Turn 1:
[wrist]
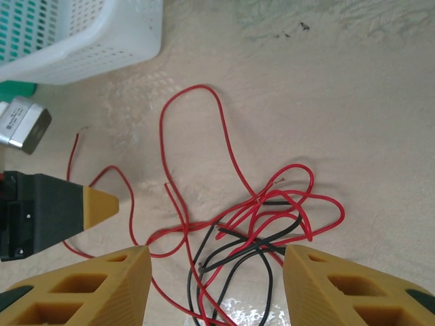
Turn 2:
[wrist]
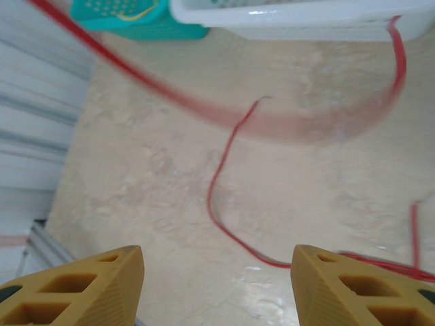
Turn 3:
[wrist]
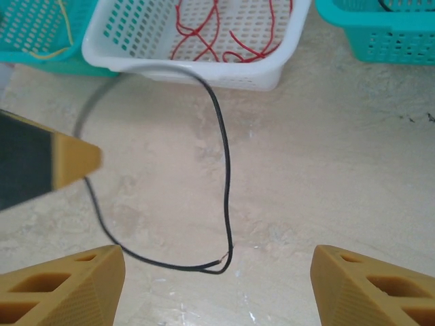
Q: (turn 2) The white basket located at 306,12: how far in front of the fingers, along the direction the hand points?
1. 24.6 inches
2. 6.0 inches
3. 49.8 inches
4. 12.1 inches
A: 2.
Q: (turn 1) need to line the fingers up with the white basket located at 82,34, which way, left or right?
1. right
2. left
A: 2.
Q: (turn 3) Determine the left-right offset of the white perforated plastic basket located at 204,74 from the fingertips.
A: 0.5 inches to the left
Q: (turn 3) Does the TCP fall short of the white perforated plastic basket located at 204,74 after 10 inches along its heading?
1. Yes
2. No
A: 2.
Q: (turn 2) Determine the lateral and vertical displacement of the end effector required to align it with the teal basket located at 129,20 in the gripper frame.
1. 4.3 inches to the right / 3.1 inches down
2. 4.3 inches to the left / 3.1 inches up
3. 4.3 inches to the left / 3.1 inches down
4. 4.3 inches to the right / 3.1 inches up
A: 2.
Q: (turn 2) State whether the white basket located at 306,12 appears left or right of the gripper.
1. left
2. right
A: 2.
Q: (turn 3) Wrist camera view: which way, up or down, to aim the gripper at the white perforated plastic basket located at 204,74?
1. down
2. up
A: 2.
